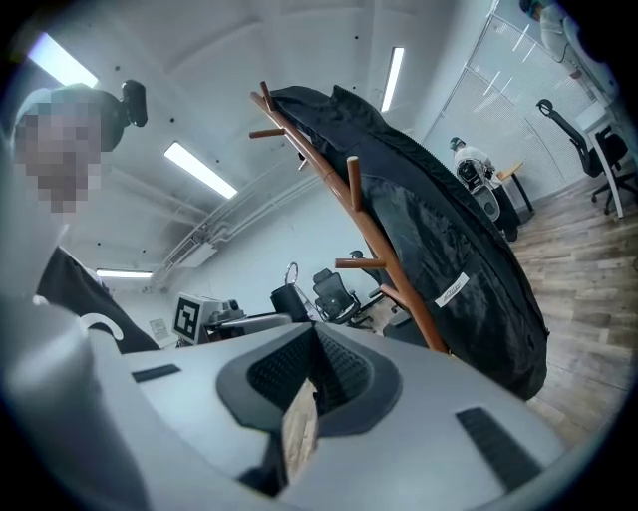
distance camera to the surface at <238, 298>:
309 centimeters
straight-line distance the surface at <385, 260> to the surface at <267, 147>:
335 centimeters
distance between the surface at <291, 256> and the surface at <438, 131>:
438 centimeters
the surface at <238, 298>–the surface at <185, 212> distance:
215 centimeters
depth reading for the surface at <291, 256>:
309 centimeters
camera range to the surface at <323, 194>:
325 centimeters
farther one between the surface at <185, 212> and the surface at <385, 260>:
the surface at <185, 212>
